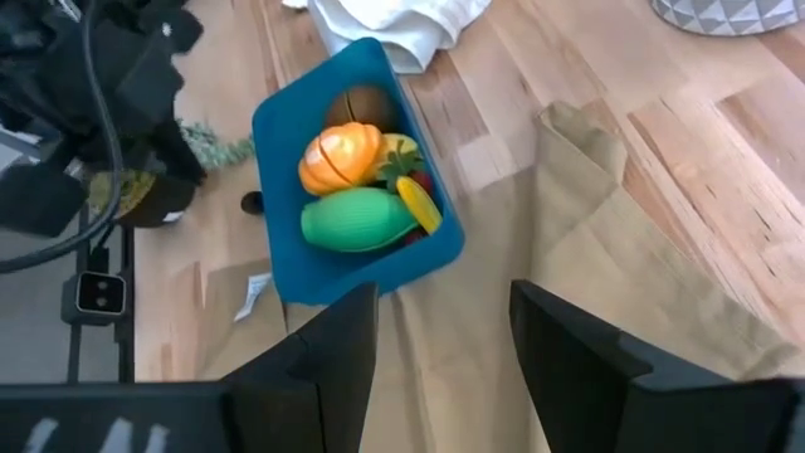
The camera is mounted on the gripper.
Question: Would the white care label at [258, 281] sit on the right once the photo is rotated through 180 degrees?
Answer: yes

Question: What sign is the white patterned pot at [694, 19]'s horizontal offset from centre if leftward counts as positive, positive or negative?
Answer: negative

